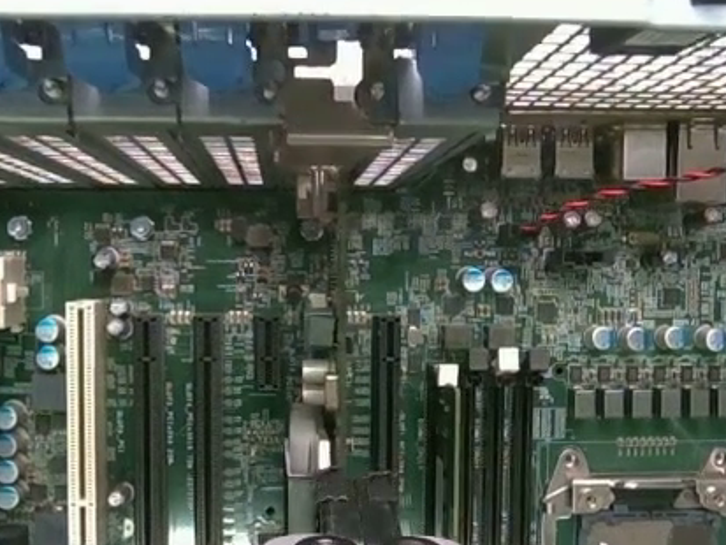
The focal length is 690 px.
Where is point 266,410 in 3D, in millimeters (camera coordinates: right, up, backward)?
(-34, -48, -239)

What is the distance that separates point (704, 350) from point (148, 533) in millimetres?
208

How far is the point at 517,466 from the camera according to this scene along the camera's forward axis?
245mm

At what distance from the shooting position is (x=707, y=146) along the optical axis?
22.6cm

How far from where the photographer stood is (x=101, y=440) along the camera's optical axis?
225 mm

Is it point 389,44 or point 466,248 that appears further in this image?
point 466,248

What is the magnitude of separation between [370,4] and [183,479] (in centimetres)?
18.9

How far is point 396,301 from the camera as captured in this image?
0.244 m

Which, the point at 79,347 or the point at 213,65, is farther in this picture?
the point at 79,347

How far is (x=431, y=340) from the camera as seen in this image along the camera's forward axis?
0.805 ft

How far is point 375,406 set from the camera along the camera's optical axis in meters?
0.240

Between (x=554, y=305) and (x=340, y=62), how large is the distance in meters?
0.147

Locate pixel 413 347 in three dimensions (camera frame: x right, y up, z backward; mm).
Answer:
(18, -26, -245)

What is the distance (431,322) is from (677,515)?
4.49 inches

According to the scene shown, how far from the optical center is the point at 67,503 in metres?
0.219

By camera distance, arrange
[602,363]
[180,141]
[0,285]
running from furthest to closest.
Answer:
[602,363]
[0,285]
[180,141]

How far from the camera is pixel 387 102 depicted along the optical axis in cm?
13.5

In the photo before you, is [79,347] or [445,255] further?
[445,255]

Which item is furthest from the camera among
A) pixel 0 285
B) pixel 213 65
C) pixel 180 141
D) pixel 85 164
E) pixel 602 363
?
pixel 602 363

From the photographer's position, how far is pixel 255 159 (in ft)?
0.580

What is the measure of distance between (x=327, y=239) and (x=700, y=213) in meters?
0.133

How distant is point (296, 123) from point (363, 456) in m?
0.142

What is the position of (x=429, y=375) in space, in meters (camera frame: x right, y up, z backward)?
(0.023, -0.036, -0.244)
